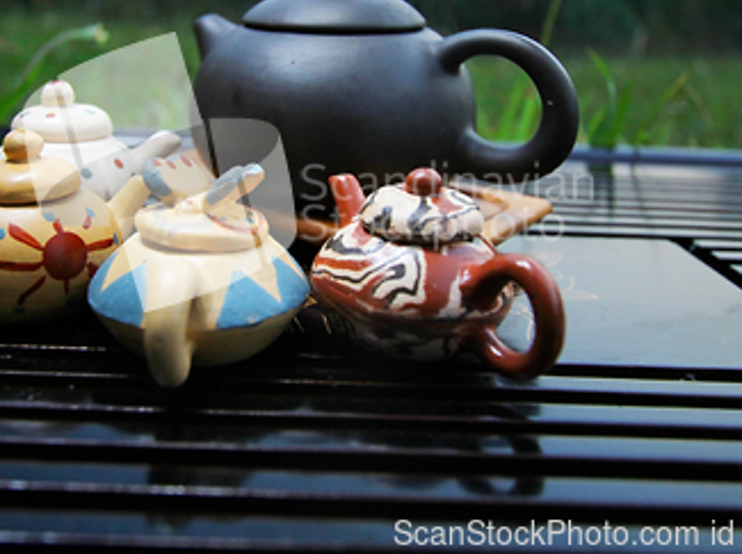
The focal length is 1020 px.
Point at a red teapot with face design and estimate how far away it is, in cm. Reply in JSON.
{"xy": [430, 277], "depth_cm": 26.7}
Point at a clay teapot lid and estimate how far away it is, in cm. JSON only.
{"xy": [334, 1], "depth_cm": 35.9}
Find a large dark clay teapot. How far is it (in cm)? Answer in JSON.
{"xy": [364, 90], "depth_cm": 34.0}
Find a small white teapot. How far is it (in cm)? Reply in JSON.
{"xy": [60, 142], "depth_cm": 32.7}
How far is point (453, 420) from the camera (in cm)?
25.2
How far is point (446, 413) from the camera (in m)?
0.255
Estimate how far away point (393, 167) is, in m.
0.349
